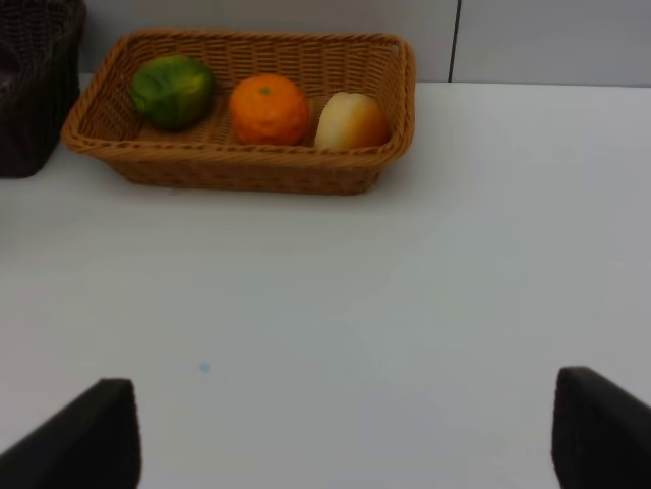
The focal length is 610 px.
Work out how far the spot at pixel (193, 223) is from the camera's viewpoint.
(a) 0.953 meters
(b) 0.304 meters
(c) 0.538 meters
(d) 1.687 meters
(c)
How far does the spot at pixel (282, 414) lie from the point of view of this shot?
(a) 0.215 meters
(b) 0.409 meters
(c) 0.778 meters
(b)
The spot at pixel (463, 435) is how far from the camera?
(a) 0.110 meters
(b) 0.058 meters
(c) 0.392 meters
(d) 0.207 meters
(c)
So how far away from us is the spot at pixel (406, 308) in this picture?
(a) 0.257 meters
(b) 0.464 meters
(b)
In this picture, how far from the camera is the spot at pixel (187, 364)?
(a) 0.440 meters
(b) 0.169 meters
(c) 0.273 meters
(a)
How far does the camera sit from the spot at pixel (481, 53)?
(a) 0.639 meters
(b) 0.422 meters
(a)
